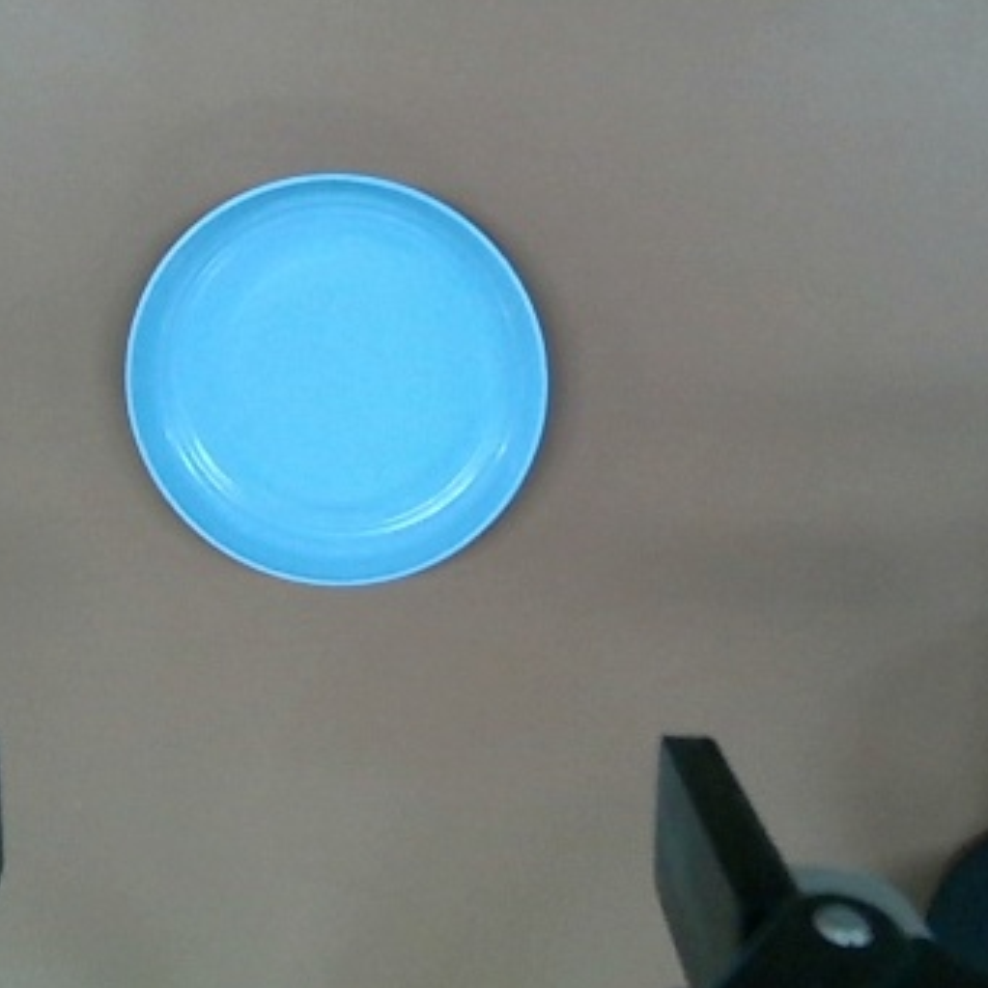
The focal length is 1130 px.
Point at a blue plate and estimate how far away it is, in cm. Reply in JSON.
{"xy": [337, 357], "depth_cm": 54.0}
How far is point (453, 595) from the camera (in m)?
0.569
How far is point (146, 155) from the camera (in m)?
0.528
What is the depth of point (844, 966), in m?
0.098
